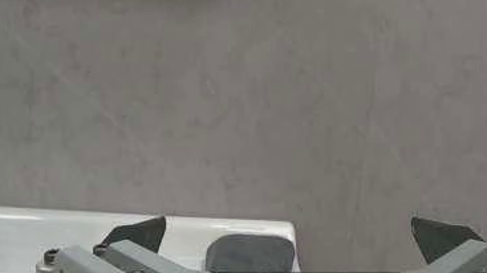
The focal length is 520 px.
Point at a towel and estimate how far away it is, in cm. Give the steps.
Pixel: (250, 252)
Endpoints: (206, 254), (295, 252)
Span in the image = sqrt((295 - 206)**2 + (254 - 252)**2) = 89 px
Actual span ~ 9.2 cm
Distance from the camera = focal length * actual span / span in the image = 520 * 9.2 / 89 = 53.8 cm
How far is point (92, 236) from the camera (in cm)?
56.1
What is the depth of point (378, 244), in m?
0.635
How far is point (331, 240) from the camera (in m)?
0.627
